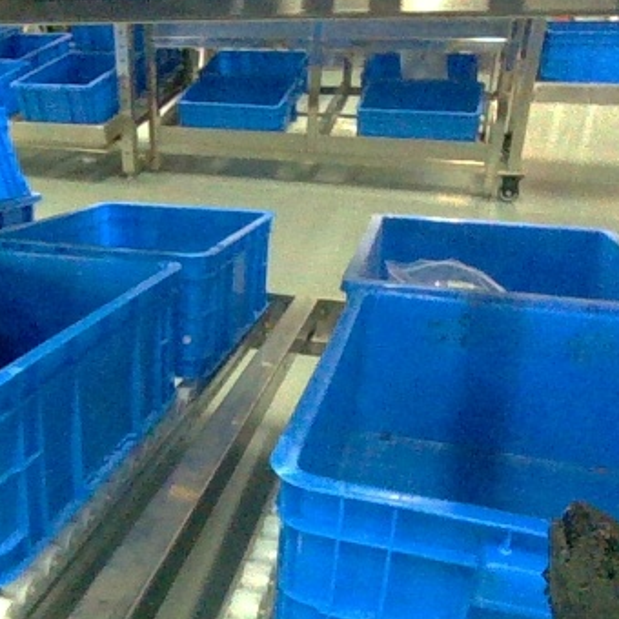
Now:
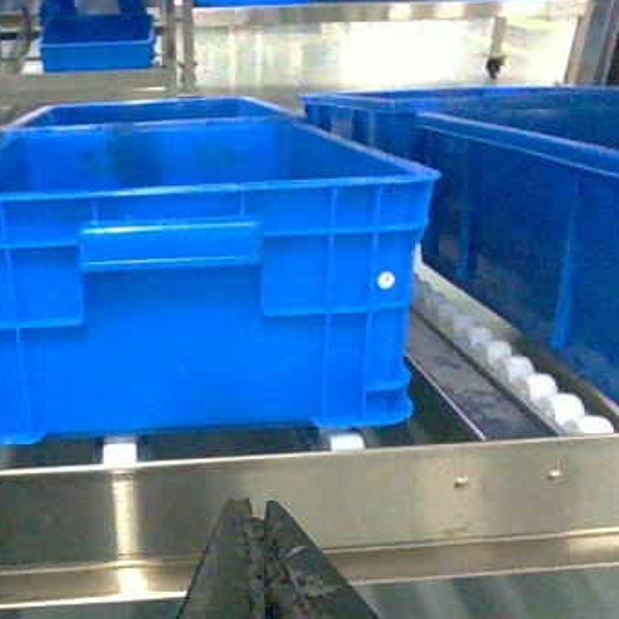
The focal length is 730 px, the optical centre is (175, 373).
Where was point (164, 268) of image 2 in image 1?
out of view
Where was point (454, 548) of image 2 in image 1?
out of view
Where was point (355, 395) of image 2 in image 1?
out of view
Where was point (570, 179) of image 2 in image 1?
out of view
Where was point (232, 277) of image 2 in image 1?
out of view
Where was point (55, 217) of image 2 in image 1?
[456, 532]
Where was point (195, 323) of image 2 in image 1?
out of view
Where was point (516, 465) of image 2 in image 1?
out of view
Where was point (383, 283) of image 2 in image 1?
out of view
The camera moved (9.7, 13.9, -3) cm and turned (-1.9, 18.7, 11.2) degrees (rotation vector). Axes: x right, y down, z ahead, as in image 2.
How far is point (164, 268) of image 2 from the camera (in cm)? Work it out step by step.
Match in image 1: out of view, so can't triangulate
Estimated depth ≈ 41.6 cm
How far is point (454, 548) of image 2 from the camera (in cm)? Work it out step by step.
Match in image 1: out of view, so can't triangulate
Estimated depth ≈ 45.4 cm
